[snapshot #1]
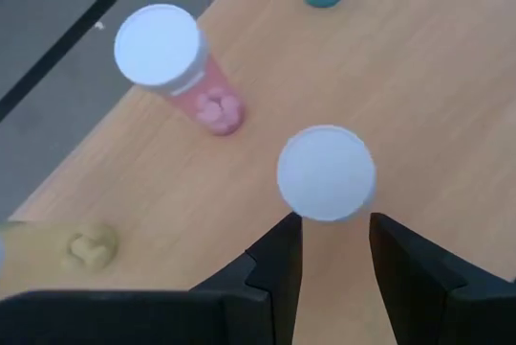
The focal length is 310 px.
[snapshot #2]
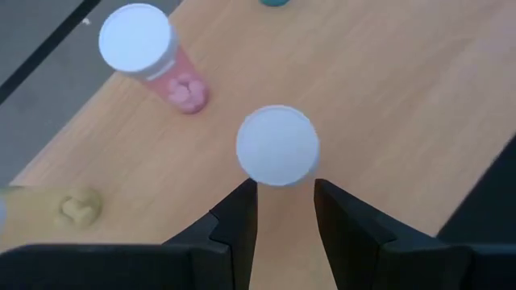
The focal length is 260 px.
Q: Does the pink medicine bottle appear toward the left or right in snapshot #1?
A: left
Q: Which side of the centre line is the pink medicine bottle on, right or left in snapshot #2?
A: left
